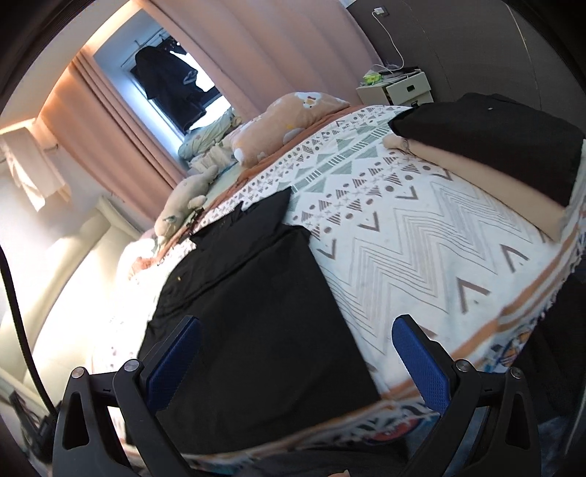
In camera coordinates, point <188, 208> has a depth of 1348 mm.
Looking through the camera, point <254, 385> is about 266 mm away.
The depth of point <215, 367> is 327 mm.
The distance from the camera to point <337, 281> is 323 mm.
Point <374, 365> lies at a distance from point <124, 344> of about 956 mm.
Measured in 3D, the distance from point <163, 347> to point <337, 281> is 273 mm.
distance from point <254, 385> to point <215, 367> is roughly 101 mm
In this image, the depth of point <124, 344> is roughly 678 mm.
